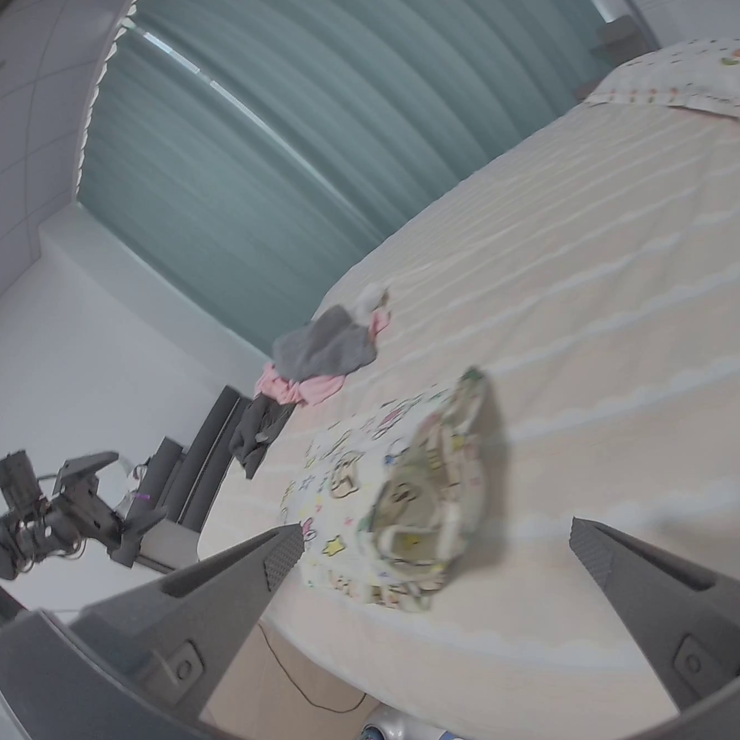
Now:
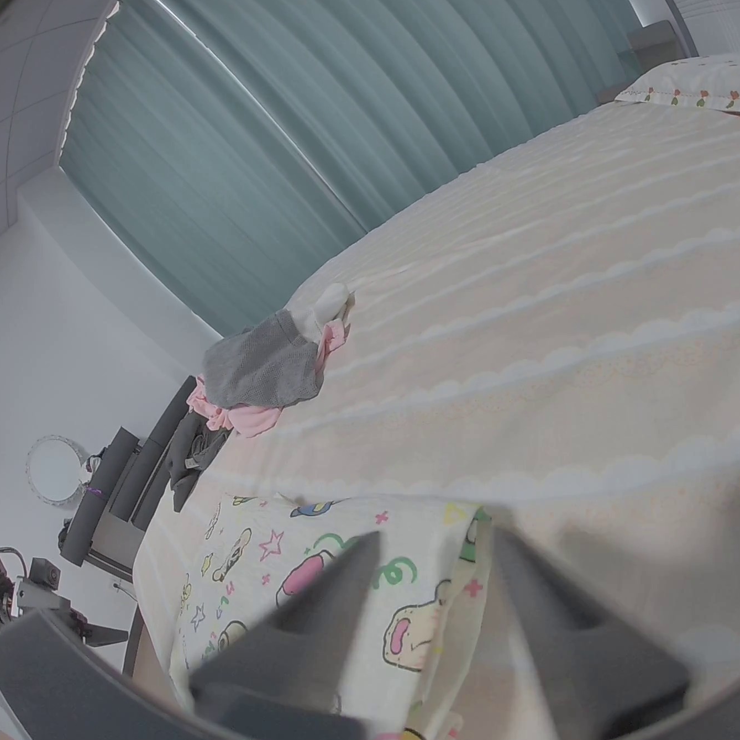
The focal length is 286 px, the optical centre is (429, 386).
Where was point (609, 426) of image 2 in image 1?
[551, 326]
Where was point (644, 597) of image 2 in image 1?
[571, 388]
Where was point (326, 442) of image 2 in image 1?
[392, 380]
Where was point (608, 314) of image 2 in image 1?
[555, 275]
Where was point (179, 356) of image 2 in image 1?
[214, 368]
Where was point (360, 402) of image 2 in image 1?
[412, 352]
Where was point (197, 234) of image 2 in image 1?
[223, 255]
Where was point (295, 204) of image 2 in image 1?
[314, 219]
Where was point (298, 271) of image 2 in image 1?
[321, 280]
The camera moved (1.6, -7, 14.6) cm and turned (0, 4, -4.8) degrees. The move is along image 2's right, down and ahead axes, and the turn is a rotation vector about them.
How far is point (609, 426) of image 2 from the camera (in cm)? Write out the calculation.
In image 1: (551, 326)
Lens distortion: too large to triangulate
Depth: about 12.8 cm
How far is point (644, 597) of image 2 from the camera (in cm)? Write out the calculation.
In image 1: (571, 388)
Lens distortion: too large to triangulate
Depth: about 7.7 cm
